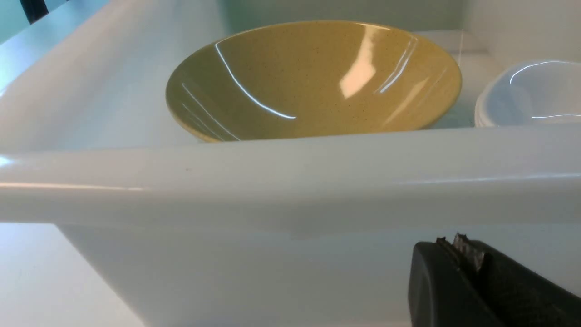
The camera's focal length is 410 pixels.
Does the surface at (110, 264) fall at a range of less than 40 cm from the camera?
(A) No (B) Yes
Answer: (B)
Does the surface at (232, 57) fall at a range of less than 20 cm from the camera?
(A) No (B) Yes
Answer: (A)
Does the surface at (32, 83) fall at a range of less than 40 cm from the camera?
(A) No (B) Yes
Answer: (B)
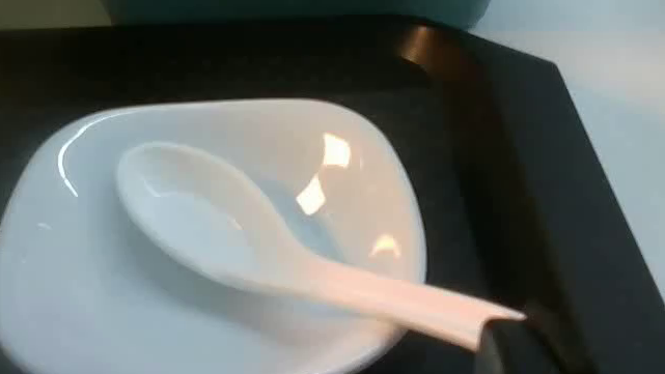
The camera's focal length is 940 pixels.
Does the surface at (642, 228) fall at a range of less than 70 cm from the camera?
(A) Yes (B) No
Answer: (A)
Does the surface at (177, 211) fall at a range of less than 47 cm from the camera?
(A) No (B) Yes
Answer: (B)
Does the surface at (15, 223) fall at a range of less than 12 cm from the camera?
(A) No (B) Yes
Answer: (A)
